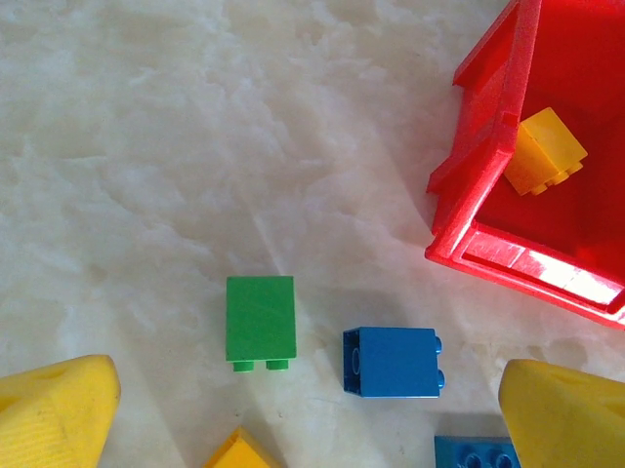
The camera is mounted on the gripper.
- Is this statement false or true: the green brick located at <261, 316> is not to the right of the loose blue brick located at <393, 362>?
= true
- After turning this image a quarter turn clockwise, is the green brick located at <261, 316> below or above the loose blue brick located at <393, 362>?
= above
